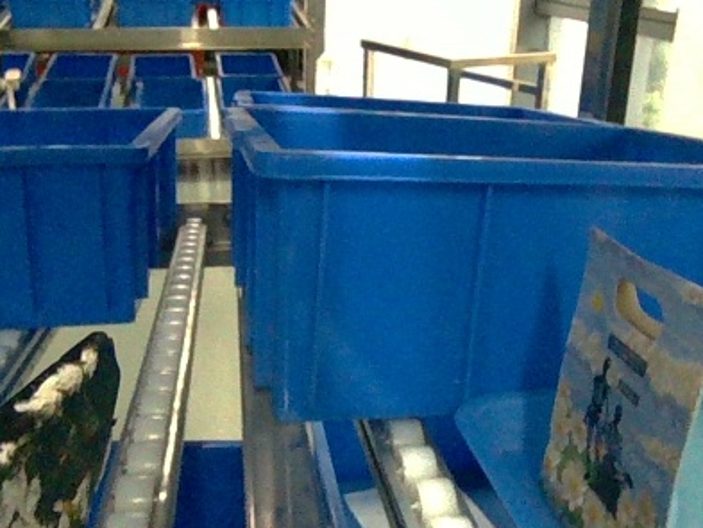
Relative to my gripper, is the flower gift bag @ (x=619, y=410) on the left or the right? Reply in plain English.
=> Horizontally, the flower gift bag @ (x=619, y=410) is offset from the gripper to the right.
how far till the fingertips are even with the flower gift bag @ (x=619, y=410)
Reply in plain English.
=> The remaining forward travel before the fingers are even with the flower gift bag @ (x=619, y=410) is 15.9 centimeters.
